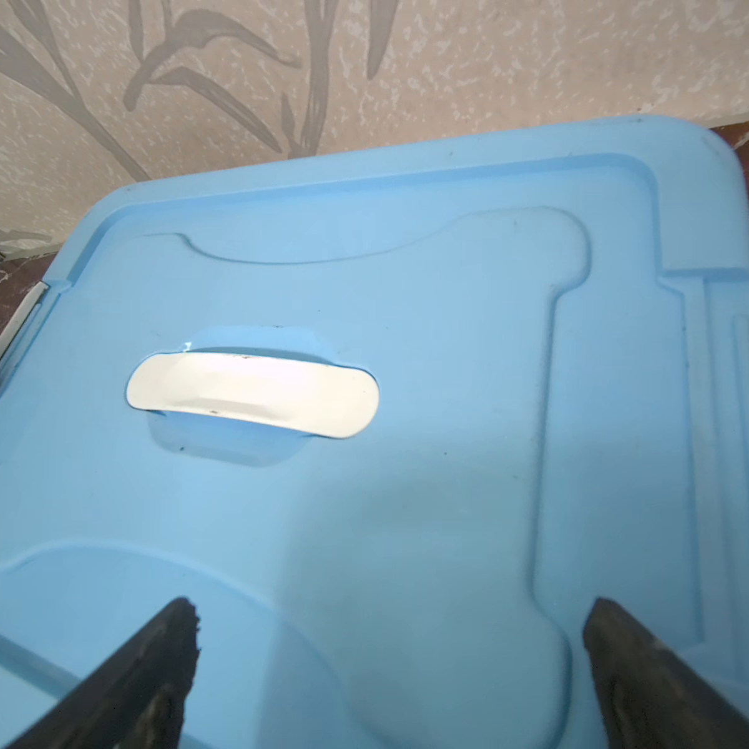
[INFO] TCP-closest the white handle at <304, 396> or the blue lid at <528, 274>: white handle
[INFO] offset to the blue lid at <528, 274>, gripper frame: 2.0 inches right, then 2.0 inches up, then 3.2 inches forward
